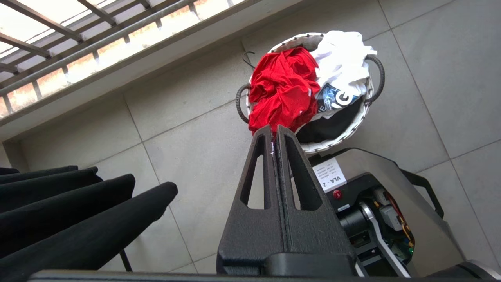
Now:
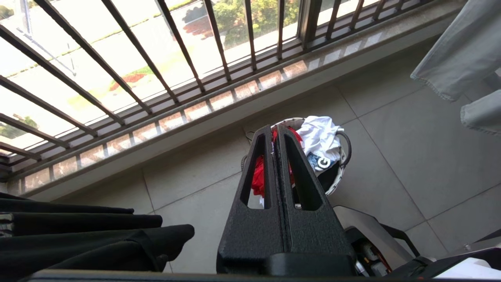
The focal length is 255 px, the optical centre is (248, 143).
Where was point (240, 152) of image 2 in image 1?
[237, 73]
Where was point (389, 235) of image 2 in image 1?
[408, 182]
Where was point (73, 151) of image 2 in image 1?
[26, 77]
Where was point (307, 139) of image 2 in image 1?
[325, 64]
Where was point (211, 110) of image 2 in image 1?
[198, 19]
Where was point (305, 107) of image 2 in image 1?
[325, 12]
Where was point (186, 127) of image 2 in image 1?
[167, 43]
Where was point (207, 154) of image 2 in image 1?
[198, 75]
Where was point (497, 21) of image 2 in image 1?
out of view
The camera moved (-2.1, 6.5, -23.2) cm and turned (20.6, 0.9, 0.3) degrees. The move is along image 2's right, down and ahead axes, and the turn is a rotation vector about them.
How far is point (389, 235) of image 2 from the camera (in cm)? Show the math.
Same point in image 1: (408, 182)
Lens distortion: small
Corrected for the turn = (408, 182) rotated by (-20.6, -0.9, -0.3) degrees = (423, 284)
Parallax in y = 284 - 235 = 49 px
Pixels from centre = 284 - 143 = 141 px
Depth = (focal length × move down - pixels from centre × move ahead) / parallax = (255 × 6.5 - 141 × (-23.2)) / 49 = (1657.5 - (-3271.2)) / 49 = 4928.7 / 49 = 100.6 cm
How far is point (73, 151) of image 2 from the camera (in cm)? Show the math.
Same point in image 1: (26, 77)
Lens distortion: small
Corrected for the turn = (26, 77) rotated by (-20.6, -0.9, -0.3) degrees = (25, 171)
Parallax in x = 25 - 73 = -48 px
Pixels from centre = 25 - 248 = -223 px
Depth = (focal length × move right - pixels from centre × move ahead) / parallax = (255 × (-2.1) - (-223) × (-23.2)) / (-48) = (-535.5 - 5173.6) / (-48) = -5709.1 / (-48) = 118.9 cm
